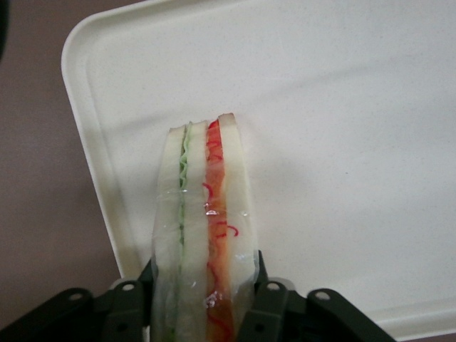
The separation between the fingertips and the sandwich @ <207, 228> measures 4 cm.
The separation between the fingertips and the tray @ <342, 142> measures 12 cm.
